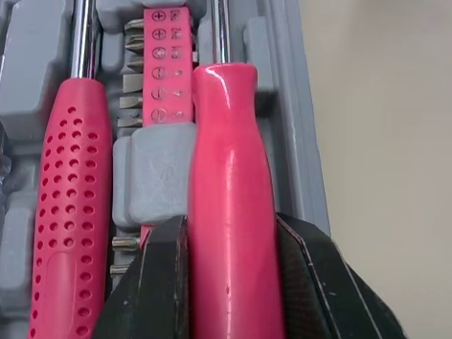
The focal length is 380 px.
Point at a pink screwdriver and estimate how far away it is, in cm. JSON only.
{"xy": [231, 160], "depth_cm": 8.7}
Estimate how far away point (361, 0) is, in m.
0.135
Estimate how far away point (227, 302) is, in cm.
7.3
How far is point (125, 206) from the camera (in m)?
0.106
